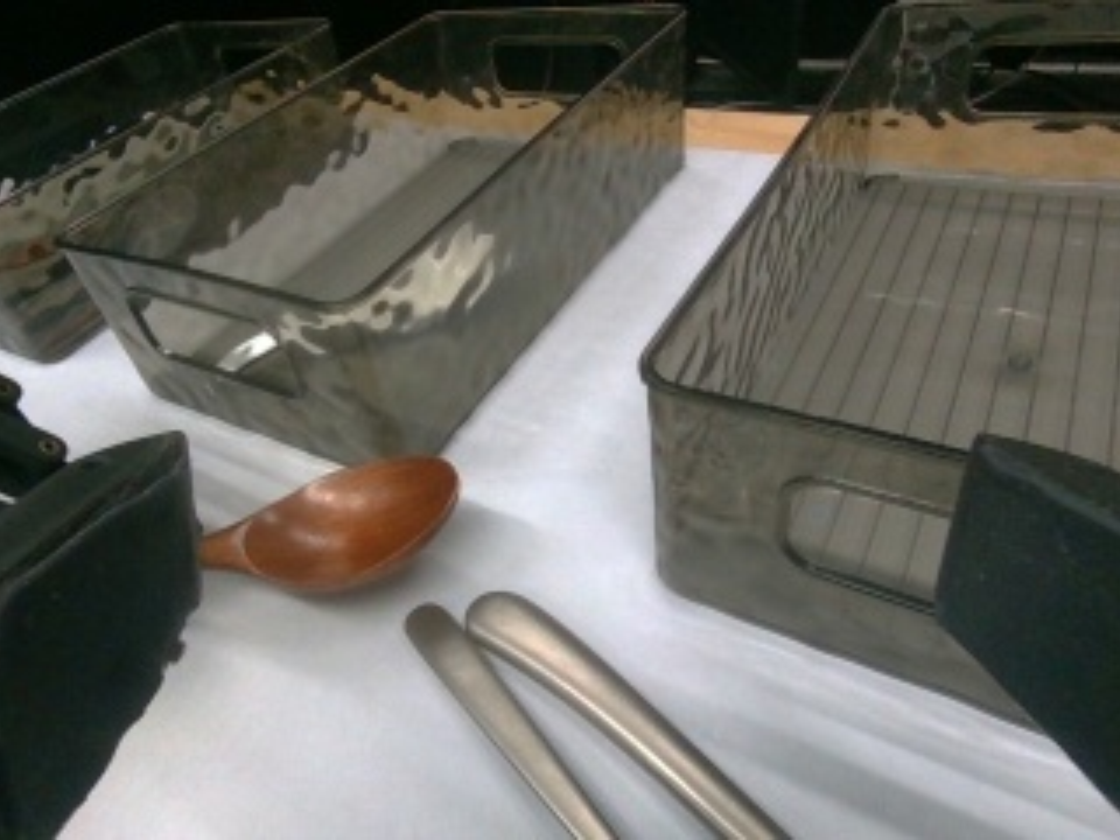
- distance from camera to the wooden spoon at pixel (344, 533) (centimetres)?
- 21.8 centimetres
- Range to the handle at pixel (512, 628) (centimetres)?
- 20.8 centimetres
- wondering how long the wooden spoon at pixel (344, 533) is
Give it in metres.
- 0.062 metres
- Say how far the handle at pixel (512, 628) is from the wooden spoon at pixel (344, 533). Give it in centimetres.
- 5.4 centimetres
